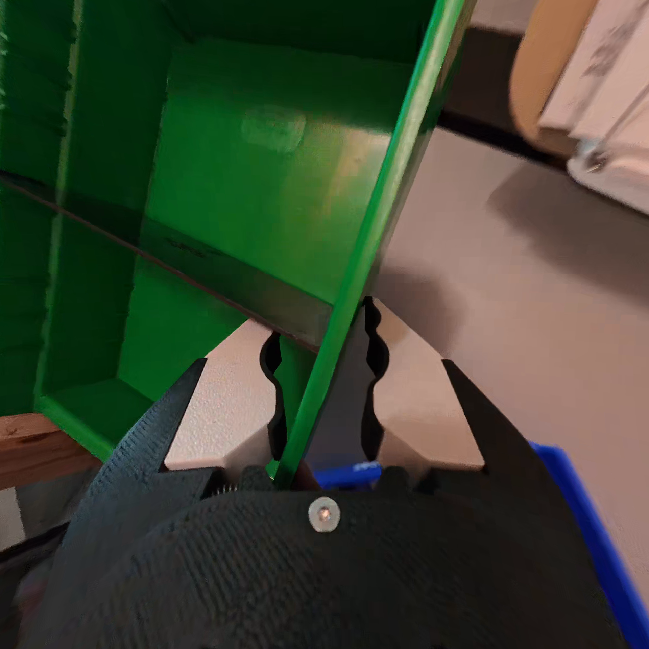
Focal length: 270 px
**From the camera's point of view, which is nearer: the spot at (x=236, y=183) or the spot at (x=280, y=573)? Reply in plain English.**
The spot at (x=280, y=573) is the nearer one.

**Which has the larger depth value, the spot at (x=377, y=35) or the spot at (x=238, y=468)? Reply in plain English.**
The spot at (x=377, y=35) is the more distant one.

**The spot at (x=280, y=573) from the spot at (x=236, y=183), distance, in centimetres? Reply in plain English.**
Somewhere around 19.8 cm.

